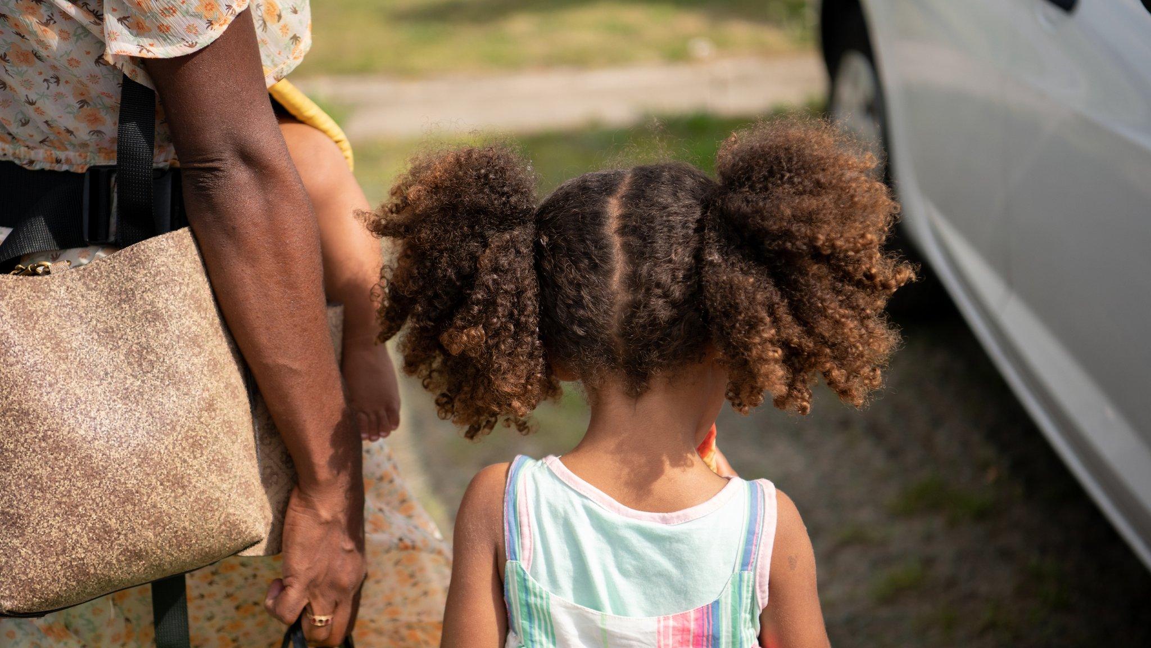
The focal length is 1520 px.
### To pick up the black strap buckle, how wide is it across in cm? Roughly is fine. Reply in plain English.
The real width of the black strap buckle is roughly 6cm.

